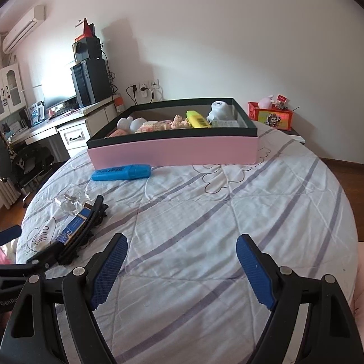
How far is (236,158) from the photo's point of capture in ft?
0.819

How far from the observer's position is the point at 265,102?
3.579 feet

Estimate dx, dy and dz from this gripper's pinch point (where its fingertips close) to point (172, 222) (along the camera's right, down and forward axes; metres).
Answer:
(-0.010, -0.001, 0.052)

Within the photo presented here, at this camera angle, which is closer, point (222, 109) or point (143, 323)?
point (143, 323)

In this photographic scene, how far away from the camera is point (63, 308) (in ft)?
0.322

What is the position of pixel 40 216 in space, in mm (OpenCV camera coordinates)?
(-227, 51, 203)

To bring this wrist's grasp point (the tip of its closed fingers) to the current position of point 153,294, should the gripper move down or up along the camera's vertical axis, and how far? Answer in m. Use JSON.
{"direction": "down", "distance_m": 0.047}

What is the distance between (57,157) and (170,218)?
246.1 centimetres

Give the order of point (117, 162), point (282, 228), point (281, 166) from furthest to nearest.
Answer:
1. point (117, 162)
2. point (281, 166)
3. point (282, 228)

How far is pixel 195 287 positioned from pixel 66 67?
1.841m

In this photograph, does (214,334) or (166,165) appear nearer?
(214,334)

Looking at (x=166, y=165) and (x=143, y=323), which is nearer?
(x=143, y=323)

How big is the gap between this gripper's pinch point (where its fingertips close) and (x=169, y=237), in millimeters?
40

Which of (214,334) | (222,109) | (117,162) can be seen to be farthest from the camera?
(222,109)

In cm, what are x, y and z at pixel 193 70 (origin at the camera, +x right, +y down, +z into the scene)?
(9.1, -88.5, 116.4)

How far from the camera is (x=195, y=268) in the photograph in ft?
0.440

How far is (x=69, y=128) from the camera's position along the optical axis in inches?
38.98

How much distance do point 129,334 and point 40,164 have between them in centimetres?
187.9

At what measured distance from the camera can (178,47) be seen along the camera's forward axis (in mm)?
1052

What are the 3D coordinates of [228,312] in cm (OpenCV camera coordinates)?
(3.5, 9.7, 9.8)

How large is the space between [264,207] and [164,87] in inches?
54.65

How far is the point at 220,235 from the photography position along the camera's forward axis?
0.158m

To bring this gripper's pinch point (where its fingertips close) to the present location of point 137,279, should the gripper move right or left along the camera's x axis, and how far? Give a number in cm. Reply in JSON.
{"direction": "left", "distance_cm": 3.9}

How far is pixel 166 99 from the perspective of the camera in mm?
1338

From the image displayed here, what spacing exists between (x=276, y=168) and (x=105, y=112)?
50.59 inches

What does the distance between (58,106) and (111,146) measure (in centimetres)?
183.1

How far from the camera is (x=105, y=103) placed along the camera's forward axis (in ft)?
3.784
